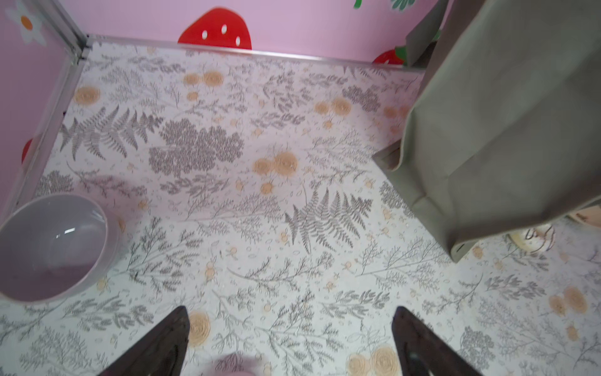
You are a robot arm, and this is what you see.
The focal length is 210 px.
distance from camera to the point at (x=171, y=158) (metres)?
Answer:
0.351 m
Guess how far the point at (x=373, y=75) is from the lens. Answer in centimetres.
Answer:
47.0 cm
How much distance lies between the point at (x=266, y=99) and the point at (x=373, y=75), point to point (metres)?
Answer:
0.252 m
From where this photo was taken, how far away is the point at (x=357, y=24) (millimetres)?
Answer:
435 mm
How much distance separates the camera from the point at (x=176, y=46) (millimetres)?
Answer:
435 mm
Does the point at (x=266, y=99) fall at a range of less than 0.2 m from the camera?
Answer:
No
